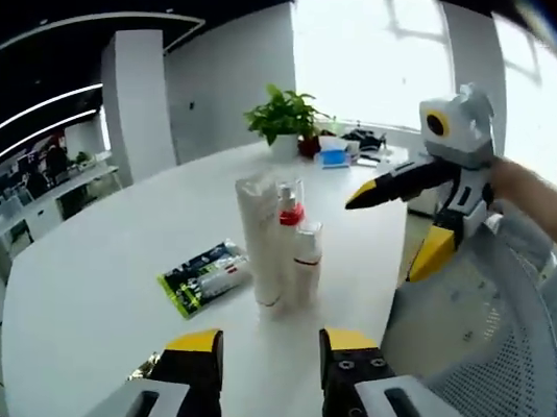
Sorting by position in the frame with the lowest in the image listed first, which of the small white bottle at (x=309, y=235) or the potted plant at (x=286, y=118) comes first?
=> the small white bottle
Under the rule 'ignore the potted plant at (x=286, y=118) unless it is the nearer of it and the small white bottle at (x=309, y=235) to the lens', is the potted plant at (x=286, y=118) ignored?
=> yes
